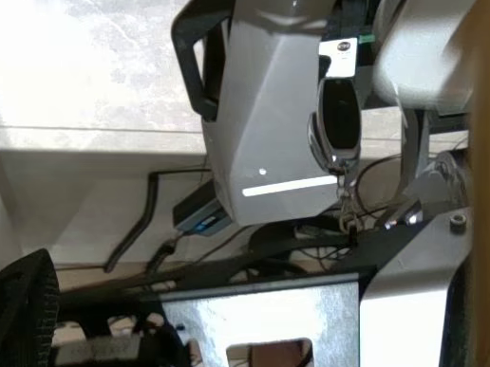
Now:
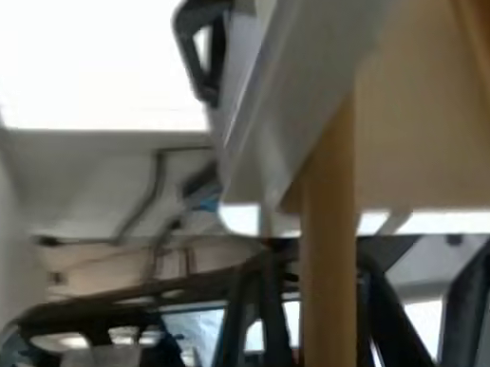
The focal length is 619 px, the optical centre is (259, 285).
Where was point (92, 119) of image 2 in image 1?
[88, 140]
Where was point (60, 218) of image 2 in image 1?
[53, 242]
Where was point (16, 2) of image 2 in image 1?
[16, 22]
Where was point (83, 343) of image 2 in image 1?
[80, 334]
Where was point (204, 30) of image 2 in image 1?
[202, 41]
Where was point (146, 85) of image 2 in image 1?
[143, 107]
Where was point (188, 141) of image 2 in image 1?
[183, 164]
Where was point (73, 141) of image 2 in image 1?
[68, 163]
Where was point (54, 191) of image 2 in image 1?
[48, 213]
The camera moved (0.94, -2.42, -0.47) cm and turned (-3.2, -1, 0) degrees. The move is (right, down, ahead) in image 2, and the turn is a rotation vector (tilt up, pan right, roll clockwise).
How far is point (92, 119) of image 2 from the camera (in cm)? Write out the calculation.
Same point in image 1: (88, 140)
Lens distortion: small
Corrected for the turn = (88, 140) rotated by (3.2, 1, 0) degrees = (97, 104)
Parallax in y = 104 - 119 = -15 px
Pixels from centre = 104 - 285 = -181 px
Depth = (focal length * move down - pixels from centre * move ahead) / parallax = (619 * (-2.42) - (-181) * (-0.47)) / (-15) = (-1497.98 - 85.07) / (-15) = -1583.05 / (-15) = 105.5 cm
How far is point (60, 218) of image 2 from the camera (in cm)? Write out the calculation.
Same point in image 1: (53, 242)
Lens distortion: small
Corrected for the turn = (53, 242) rotated by (3.2, 1, 0) degrees = (64, 207)
Parallax in y = 207 - 218 = -11 px
Pixels from centre = 207 - 285 = -78 px
Depth = (focal length * move down - pixels from centre * move ahead) / parallax = (619 * (-2.42) - (-78) * (-0.47)) / (-11) = (-1497.98 - 36.66) / (-11) = -1534.64 / (-11) = 139.5 cm
